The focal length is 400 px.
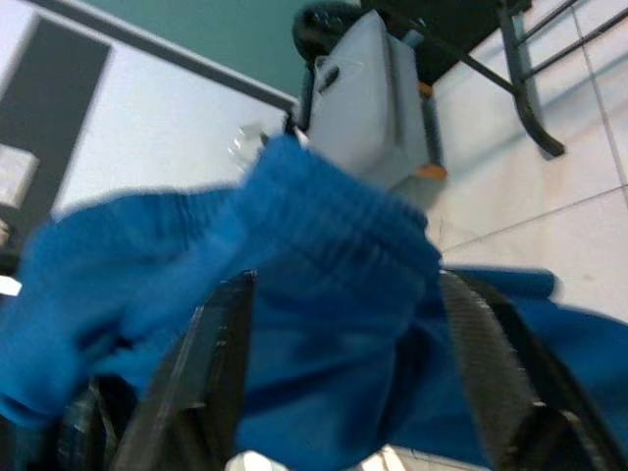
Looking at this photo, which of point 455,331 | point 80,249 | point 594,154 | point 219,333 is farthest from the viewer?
point 594,154

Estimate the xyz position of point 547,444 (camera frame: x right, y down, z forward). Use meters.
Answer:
(0.042, 0.038, 0.070)

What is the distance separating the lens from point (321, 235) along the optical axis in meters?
0.114

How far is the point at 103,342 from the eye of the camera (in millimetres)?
121

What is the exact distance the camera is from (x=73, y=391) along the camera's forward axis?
0.416ft

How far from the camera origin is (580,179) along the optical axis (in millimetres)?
833

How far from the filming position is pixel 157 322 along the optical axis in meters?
0.119

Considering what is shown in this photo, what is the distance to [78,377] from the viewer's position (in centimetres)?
12.3

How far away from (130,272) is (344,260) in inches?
2.77

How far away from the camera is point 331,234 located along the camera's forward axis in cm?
11.5

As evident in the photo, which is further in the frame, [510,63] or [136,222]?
[510,63]

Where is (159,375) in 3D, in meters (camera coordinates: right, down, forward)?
(-0.029, 0.028, 0.076)

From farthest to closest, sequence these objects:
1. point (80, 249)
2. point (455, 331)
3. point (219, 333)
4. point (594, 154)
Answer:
point (594, 154) → point (80, 249) → point (455, 331) → point (219, 333)

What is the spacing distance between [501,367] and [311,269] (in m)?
0.055

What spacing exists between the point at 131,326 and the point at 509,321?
0.104m

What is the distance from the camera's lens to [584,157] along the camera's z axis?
2.737 feet

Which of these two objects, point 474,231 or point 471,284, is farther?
point 474,231

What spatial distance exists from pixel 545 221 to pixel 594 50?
384mm

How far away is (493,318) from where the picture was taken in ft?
0.281

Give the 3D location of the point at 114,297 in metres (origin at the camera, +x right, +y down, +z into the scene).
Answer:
(-0.061, 0.021, 0.122)

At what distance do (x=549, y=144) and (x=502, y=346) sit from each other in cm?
94.0

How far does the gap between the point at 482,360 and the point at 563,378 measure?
0.018m
